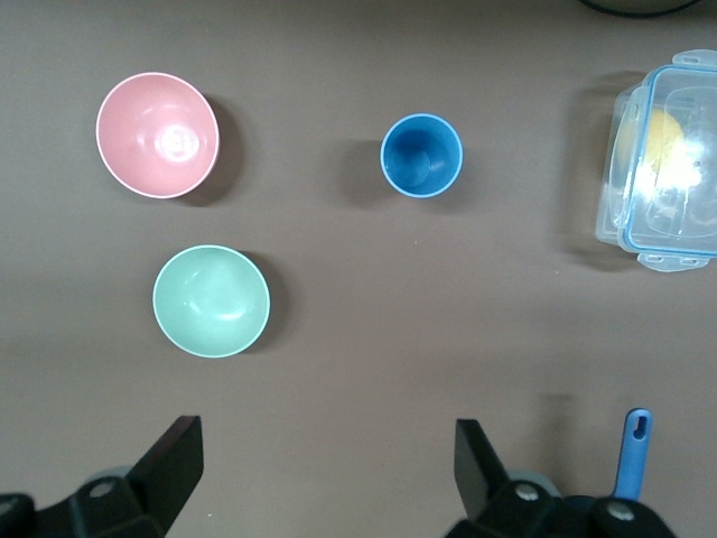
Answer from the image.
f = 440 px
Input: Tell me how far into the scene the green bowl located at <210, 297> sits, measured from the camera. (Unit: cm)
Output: 55.9 centimetres
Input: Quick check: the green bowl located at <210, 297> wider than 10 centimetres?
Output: yes
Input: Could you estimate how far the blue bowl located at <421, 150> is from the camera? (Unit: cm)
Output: 53.2 centimetres
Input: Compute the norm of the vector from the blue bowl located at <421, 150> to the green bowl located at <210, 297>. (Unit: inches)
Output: 12.8 inches
